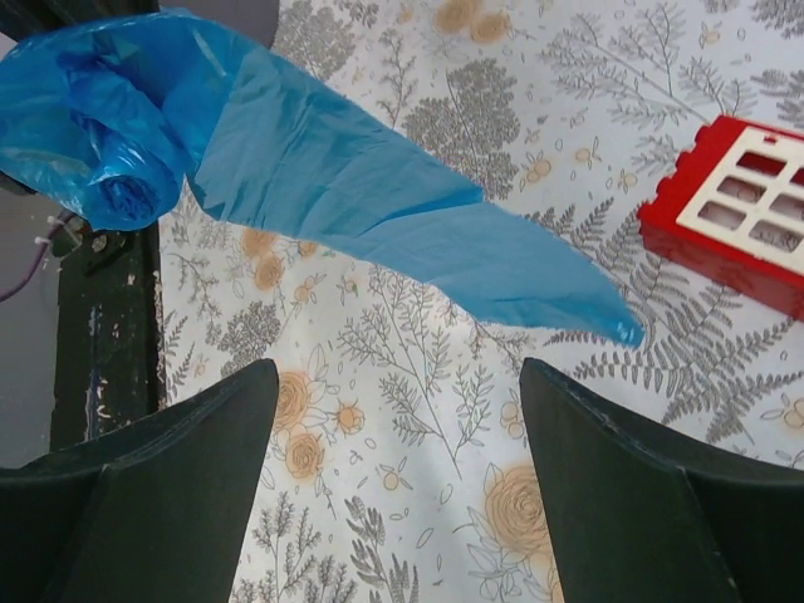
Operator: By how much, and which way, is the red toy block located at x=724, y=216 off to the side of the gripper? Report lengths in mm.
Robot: right by 141 mm
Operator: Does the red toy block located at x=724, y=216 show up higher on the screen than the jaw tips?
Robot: yes
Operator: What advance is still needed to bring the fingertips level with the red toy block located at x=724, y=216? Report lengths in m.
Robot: ~0.087 m
